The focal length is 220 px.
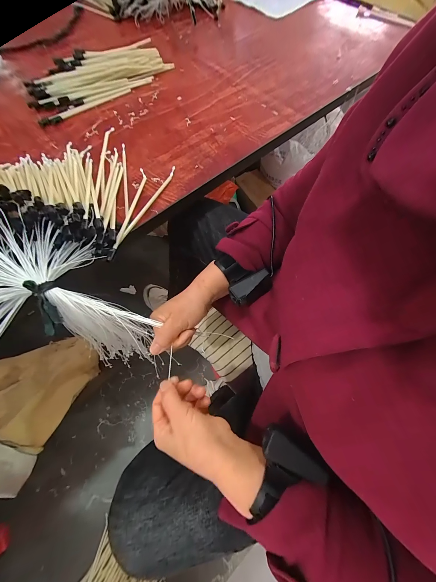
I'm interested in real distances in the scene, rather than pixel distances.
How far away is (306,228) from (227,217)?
0.902ft

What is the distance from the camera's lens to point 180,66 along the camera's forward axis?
1.925 feet

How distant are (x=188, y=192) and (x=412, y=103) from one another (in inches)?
13.18

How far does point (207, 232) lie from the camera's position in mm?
450

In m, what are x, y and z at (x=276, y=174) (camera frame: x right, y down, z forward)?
(0.267, -0.534, 1.015)

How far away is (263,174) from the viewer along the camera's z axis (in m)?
0.991

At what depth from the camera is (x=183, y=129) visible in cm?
48.9

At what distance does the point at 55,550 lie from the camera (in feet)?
2.305

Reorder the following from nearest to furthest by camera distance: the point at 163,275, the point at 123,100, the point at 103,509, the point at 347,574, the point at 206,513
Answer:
the point at 347,574 < the point at 206,513 < the point at 123,100 < the point at 103,509 < the point at 163,275

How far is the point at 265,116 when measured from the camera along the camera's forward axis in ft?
1.667

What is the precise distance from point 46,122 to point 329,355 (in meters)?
0.693

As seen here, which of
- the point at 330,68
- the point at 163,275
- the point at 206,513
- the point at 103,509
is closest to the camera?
the point at 206,513

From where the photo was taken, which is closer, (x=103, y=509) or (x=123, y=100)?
(x=123, y=100)

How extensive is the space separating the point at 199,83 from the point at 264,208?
446 millimetres

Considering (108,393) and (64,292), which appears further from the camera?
(108,393)

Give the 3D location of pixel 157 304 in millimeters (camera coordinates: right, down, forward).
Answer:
(-216, 48, 784)

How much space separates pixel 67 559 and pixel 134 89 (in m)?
1.367

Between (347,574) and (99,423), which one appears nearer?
(347,574)

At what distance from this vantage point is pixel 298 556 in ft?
0.645

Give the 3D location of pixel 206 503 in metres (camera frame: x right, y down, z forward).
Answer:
(-0.015, 0.269, 0.281)

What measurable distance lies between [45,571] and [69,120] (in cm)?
125.9

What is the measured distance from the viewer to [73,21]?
748mm

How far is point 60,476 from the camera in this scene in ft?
2.452
